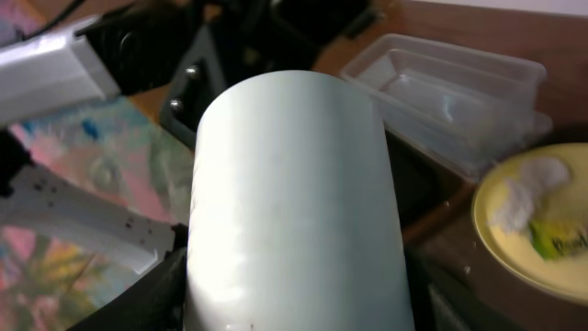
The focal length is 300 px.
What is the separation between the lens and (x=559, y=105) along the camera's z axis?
413 mm

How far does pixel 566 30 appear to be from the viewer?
0.48 metres

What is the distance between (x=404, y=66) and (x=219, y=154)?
61.8cm

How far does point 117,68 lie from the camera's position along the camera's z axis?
240mm

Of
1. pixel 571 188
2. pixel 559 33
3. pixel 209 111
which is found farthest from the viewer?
pixel 559 33

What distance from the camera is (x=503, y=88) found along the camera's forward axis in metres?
0.41

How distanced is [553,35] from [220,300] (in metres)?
0.67

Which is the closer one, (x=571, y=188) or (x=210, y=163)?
(x=210, y=163)

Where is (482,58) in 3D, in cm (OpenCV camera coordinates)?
(27.1, -15.0, 41.9)

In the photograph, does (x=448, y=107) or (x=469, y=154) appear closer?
(x=469, y=154)

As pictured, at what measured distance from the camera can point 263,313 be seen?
6.4 cm

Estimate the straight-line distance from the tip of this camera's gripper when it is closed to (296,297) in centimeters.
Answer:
3.1

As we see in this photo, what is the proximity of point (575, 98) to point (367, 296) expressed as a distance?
0.52 m

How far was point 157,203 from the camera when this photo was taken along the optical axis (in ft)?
3.17

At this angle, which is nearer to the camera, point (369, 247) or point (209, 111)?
point (369, 247)

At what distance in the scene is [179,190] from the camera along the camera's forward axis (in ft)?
3.23

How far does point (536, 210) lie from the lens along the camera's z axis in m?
0.33

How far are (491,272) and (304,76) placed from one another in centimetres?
36.0

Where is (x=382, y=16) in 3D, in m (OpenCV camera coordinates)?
(0.268, -0.434, 0.870)

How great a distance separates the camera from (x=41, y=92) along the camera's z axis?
25.3 cm

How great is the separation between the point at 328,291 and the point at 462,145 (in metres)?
0.39

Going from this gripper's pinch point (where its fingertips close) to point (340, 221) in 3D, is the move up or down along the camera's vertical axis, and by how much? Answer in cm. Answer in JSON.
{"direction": "up", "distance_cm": 2.1}

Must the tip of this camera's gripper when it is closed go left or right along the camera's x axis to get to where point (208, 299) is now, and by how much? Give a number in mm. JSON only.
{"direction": "left", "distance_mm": 20}

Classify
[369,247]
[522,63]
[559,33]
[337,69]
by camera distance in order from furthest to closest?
[337,69], [559,33], [522,63], [369,247]

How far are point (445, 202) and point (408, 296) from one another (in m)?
0.38

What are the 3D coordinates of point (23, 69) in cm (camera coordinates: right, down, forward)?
(-21.8, -7.7, 24.0)

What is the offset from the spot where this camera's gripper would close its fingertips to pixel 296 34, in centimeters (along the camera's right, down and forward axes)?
(0.3, -11.1, 7.9)
